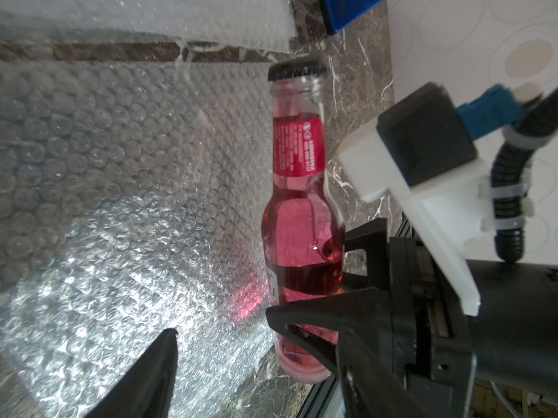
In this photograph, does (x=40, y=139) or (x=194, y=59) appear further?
(x=194, y=59)

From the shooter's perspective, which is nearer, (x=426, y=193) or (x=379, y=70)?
(x=426, y=193)

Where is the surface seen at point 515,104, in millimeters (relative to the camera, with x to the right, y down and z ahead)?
(87, -36, 96)

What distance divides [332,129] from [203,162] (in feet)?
0.735

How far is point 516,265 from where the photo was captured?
133mm

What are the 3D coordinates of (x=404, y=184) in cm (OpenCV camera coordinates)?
(5.3, -1.0, 10.6)

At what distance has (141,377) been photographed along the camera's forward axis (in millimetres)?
65

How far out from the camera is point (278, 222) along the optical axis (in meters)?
0.133

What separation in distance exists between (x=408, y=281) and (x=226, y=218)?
0.136 metres

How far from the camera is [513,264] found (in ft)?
0.440

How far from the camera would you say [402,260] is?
0.473ft

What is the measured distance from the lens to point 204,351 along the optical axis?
186mm

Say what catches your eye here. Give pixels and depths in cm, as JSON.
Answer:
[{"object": "bottle", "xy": [301, 225], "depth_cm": 13.1}]

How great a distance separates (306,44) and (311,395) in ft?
1.384

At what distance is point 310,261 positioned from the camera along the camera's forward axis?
0.442ft

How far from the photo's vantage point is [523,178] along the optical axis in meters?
0.106

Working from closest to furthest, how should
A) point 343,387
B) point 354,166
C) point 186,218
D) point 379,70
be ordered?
point 343,387 < point 354,166 < point 186,218 < point 379,70

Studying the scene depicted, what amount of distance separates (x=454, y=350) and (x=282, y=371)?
219 millimetres
